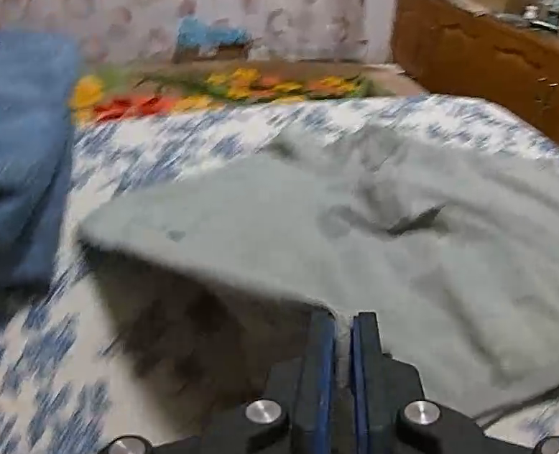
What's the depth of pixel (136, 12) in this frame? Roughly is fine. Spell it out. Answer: Seventy inches
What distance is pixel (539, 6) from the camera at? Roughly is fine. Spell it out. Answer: Fifty-nine inches
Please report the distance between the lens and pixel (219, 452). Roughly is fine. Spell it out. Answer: Three inches
